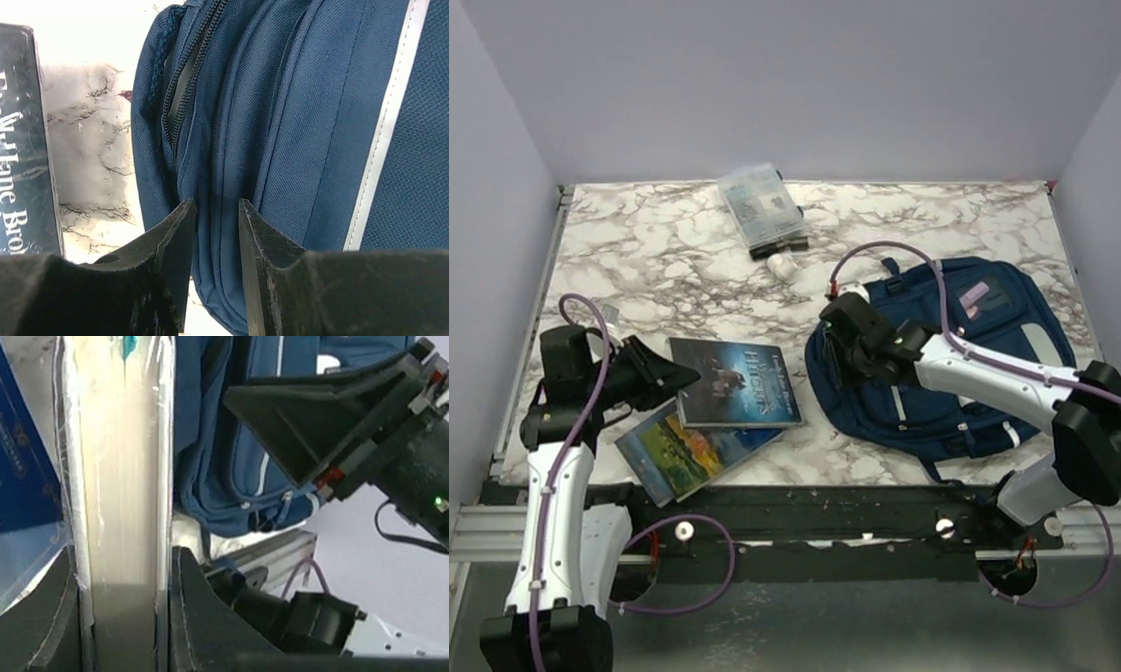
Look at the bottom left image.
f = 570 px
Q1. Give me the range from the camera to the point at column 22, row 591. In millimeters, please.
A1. Around 295 millimeters

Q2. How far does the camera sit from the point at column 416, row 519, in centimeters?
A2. Around 35.8 centimeters

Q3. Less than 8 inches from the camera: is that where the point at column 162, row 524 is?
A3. Yep

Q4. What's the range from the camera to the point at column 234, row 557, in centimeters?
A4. Around 67.0 centimeters

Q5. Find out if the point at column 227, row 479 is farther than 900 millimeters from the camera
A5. Nope

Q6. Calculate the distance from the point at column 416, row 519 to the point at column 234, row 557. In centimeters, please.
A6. Around 33.4 centimeters

